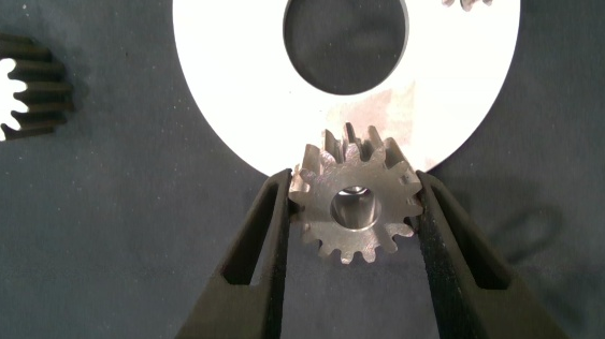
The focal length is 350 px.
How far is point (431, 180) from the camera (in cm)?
11.3
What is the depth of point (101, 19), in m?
0.14
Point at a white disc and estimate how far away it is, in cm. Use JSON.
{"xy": [269, 113], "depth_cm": 14.8}
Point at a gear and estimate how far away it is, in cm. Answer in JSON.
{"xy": [357, 186], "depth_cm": 10.5}
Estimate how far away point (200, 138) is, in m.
0.16
